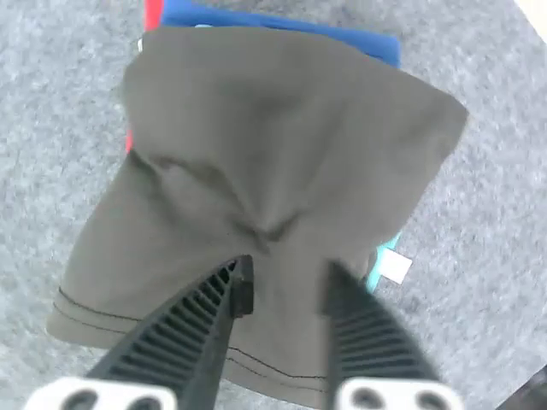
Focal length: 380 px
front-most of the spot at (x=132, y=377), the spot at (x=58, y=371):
The spot at (x=132, y=377)
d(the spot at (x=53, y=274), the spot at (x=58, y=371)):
6.5 cm
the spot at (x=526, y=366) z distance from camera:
28.6 cm
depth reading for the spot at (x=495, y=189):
28.0 cm
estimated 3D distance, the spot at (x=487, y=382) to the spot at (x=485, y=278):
7.7 cm
